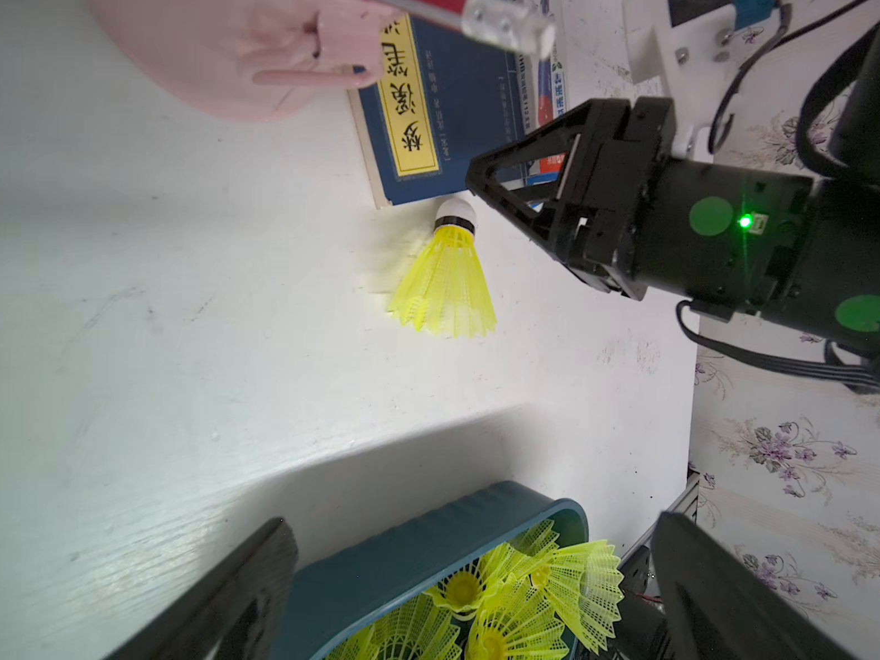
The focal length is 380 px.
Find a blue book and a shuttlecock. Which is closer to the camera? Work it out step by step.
Blue book: pixel (442, 112), depth: about 22.6 cm
Shuttlecock: pixel (576, 574), depth: about 26.8 cm
Depths: 22.6 < 26.8
Closer to the camera: blue book
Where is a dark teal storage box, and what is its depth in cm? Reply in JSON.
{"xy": [353, 586], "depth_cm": 18.9}
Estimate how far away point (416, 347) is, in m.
0.244
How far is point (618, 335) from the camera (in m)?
0.426
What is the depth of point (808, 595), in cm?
59.9
